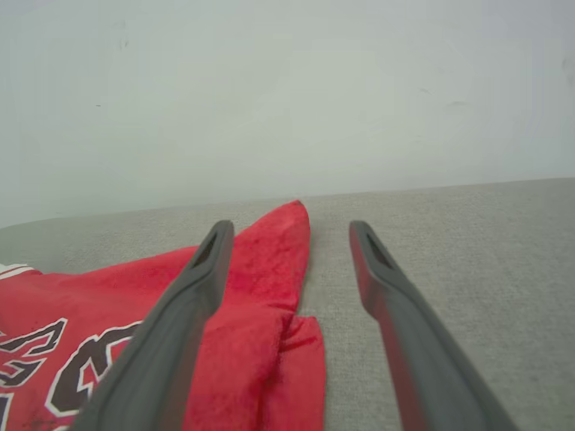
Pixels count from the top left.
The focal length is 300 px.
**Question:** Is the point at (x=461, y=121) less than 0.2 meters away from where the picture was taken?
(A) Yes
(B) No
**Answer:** (B) No

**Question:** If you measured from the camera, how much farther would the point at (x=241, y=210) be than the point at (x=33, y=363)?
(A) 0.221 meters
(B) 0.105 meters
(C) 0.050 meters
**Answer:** (A) 0.221 meters

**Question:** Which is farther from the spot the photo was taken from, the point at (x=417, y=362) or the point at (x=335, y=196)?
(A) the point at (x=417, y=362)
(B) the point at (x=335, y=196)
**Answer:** (B) the point at (x=335, y=196)

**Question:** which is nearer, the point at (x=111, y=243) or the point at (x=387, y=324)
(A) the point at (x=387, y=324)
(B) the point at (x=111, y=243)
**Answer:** (A) the point at (x=387, y=324)

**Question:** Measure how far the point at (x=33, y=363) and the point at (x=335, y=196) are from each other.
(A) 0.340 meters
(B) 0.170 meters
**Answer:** (A) 0.340 meters

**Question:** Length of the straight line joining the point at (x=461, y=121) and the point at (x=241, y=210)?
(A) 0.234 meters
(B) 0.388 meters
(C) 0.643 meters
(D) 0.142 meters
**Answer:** (B) 0.388 meters

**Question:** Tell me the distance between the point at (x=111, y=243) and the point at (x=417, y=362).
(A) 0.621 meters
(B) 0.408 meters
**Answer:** (B) 0.408 meters

